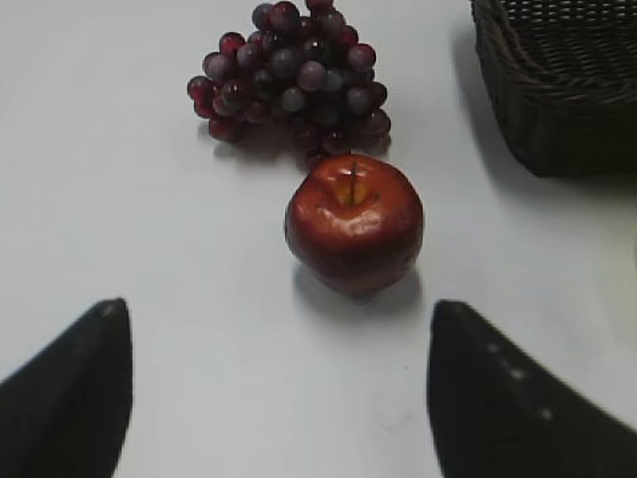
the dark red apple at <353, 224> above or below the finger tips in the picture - Above
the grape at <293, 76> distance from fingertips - 12.9 inches
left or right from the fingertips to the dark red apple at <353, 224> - Right
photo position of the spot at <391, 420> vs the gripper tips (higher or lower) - Lower
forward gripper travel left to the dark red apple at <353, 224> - 8.1 inches
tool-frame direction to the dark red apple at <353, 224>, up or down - Down
